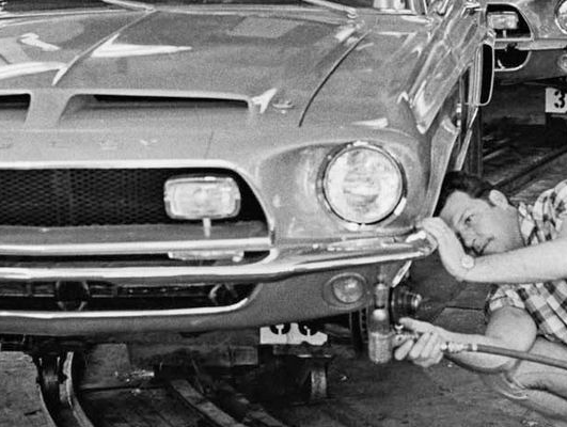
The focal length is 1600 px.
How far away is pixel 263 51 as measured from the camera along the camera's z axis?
182 inches

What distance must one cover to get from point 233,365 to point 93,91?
36.4 inches

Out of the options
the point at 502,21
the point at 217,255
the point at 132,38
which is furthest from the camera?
the point at 502,21

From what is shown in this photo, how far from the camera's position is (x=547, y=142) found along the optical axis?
10.5 meters

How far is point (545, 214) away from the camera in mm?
4227

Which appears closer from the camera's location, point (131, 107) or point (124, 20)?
point (131, 107)

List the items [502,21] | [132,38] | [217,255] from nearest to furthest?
[217,255], [132,38], [502,21]

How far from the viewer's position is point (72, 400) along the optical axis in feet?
17.4

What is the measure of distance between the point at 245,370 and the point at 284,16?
1221 millimetres

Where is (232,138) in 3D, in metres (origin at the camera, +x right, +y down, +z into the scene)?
(-0.13, -0.19, 4.06)

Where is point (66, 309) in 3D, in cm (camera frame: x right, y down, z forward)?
(-57, 25, 420)

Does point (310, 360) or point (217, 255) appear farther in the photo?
point (310, 360)

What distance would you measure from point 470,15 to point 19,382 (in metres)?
2.21

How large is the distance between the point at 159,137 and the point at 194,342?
0.65 metres

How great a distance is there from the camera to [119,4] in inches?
212

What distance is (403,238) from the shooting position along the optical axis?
4.16 m

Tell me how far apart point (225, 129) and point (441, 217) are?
0.64 m

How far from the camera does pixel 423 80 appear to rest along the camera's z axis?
15.0 feet

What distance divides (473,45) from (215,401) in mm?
1765

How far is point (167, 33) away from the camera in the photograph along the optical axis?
16.0 ft

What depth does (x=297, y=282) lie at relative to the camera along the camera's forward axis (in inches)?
162

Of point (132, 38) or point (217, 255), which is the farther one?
point (132, 38)

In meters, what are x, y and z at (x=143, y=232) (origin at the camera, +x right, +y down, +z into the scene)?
(-0.36, 0.05, 4.11)
